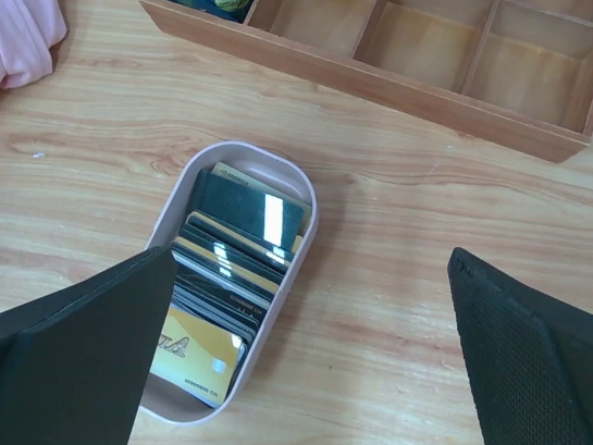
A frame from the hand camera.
How far laterally do the gripper fingers have to travel to be aligned with the yellow-gold credit card at (198, 357)?
(A) 7.8 centimetres right
(B) 7.8 centimetres left
Answer:
B
How far laterally do the gripper fingers have to travel to be aligned with the card holder at (170, 405)?
(A) 9.7 centimetres left
(B) 9.7 centimetres right
Answer:
A
how far ahead of the gripper tips is the card holder at (170, 405) along its axis
Answer:
1.3 centimetres.
Is the yellow-gold credit card at (198, 357) beyond where the jaws end up after a 7 centimetres advance along their pointing direction?
(A) Yes
(B) No
Answer:
B
